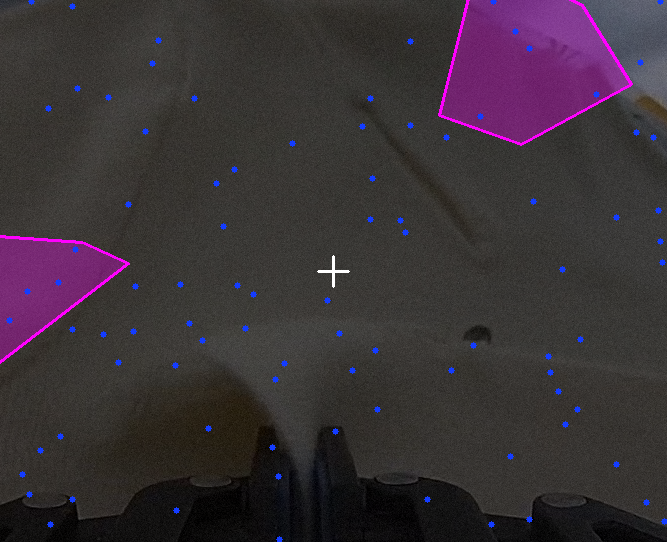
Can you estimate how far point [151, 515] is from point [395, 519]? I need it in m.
0.034
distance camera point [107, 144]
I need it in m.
0.206
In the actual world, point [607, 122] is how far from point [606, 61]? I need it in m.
0.134
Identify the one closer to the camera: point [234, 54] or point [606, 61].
point [234, 54]
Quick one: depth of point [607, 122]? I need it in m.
0.346
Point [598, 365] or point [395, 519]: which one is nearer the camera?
point [395, 519]
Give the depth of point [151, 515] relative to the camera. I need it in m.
0.090
